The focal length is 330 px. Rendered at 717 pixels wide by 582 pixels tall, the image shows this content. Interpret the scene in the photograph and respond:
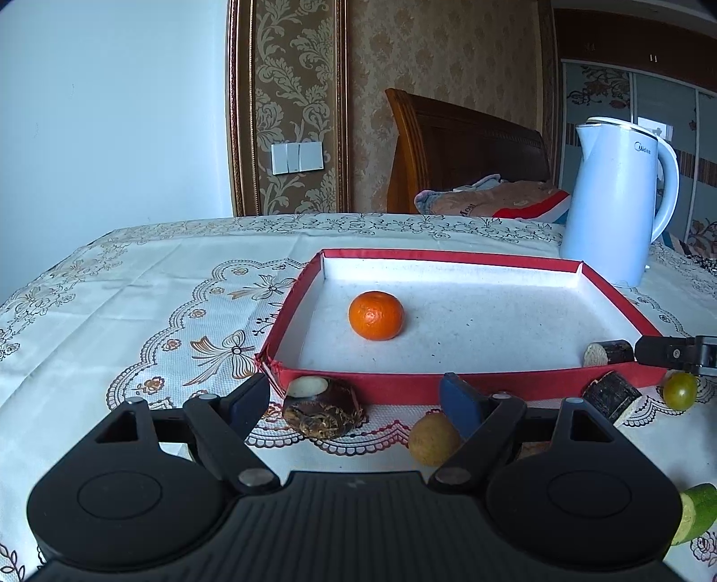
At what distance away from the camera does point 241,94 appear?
0.727 metres

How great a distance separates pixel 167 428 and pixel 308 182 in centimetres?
98.6

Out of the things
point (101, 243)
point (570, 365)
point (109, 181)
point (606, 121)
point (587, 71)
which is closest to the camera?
point (570, 365)

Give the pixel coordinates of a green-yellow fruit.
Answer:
[680,390]

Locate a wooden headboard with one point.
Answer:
(462,156)

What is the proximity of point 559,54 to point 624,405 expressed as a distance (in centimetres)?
383.1

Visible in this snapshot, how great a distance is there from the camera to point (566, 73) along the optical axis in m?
2.439

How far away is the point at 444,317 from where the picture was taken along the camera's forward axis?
29.8 centimetres

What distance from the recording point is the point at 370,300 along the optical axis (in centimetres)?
26.0

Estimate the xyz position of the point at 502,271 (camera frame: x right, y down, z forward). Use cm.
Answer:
(16.4, -2.9, 35.0)

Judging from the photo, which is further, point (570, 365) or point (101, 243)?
point (101, 243)

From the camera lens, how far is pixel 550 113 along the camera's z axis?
2.273 m

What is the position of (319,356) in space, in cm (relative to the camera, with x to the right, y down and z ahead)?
(-2.7, 4.4, 24.9)

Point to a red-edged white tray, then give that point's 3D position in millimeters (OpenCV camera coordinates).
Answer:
(447,257), at (99, -44, 351)

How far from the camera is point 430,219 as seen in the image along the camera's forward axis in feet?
1.999

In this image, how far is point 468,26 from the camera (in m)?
1.280

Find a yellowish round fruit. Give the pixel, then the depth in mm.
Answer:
(430,440), 157 mm

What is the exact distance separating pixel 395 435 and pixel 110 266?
49.1cm

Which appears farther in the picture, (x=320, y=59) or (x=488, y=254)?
(x=320, y=59)

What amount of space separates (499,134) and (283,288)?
1.808 metres

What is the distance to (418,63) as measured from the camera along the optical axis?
1163mm

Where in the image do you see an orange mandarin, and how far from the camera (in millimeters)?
(375, 314), 253 millimeters

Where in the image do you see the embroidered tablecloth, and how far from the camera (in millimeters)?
(134, 286), 360 millimeters
